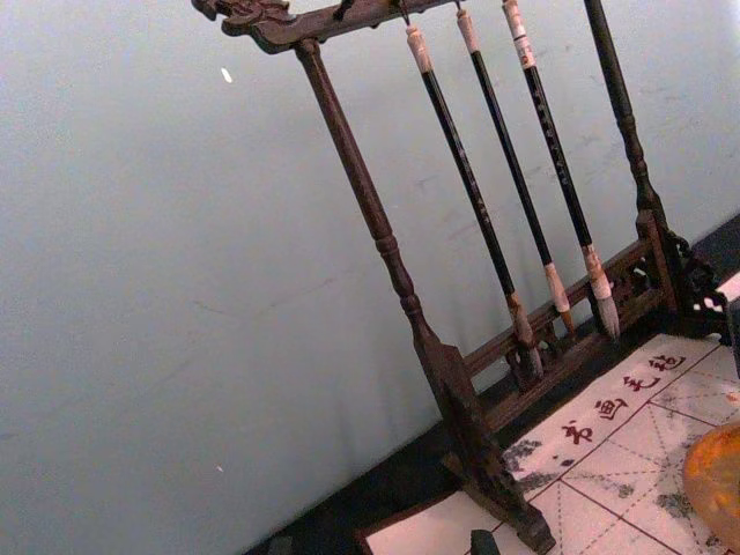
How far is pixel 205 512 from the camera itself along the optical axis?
1.215 ft

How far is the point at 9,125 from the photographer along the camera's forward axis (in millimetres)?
294

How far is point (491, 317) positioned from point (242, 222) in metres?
0.249

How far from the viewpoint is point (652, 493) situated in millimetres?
214

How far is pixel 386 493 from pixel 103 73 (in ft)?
1.134

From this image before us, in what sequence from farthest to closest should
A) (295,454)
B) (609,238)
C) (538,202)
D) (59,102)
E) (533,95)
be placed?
(609,238)
(538,202)
(295,454)
(59,102)
(533,95)

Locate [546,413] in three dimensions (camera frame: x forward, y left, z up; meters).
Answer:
(0.294, -0.113, -0.093)

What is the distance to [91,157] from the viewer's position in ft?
1.020

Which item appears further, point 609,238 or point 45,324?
point 609,238

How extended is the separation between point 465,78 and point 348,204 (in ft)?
0.517

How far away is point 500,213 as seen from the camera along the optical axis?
0.434 metres

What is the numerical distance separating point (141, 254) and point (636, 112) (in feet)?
1.637

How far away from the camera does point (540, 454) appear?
0.262 m

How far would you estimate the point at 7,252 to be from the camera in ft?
0.990

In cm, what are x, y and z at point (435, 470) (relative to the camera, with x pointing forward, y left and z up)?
(31.3, -4.4, -13.7)

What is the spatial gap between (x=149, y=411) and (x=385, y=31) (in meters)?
0.354

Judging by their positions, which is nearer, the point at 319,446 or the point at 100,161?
the point at 100,161

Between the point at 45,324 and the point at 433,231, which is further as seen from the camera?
the point at 433,231

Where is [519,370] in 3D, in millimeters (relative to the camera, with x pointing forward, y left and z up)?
(288, -94, -63)

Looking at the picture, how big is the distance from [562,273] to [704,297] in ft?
0.482

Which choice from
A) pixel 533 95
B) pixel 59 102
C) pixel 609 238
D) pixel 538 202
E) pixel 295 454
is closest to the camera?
pixel 533 95

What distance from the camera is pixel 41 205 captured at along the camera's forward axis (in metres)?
0.305

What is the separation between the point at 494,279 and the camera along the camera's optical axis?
1.444 feet
